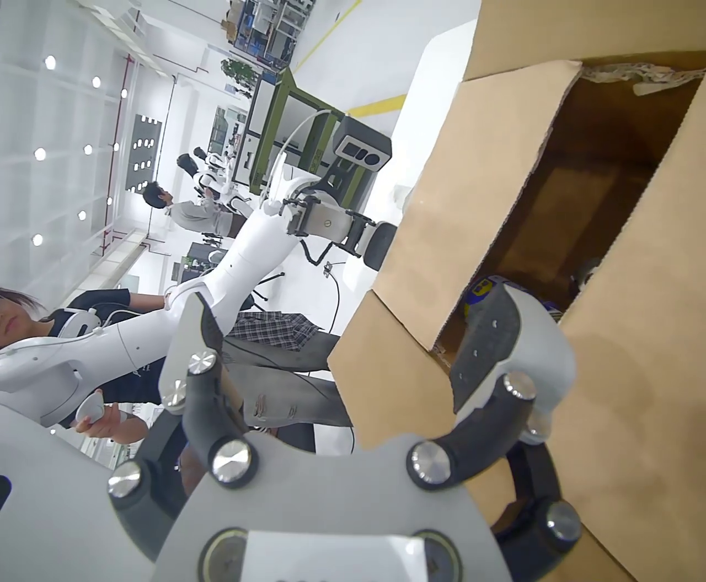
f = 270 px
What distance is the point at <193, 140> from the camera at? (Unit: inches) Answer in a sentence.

Looking through the camera, the point at <193, 140> is about 213.3 inches away.

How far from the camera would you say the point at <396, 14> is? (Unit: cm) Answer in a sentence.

The depth of the point at <396, 14> is 207.7 centimeters.

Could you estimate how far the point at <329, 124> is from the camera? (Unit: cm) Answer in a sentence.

Along the camera's viewing axis, the point at <329, 124> is 165.4 centimeters out.

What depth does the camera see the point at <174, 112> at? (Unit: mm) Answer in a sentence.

Along the camera's viewing axis, the point at <174, 112> is 5117 millimeters out.

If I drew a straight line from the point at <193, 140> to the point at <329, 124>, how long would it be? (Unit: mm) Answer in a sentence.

Measured point to point, the point at <193, 140> and the point at <329, 124> are 5298 millimeters apart.

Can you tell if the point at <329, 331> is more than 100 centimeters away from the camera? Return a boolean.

True

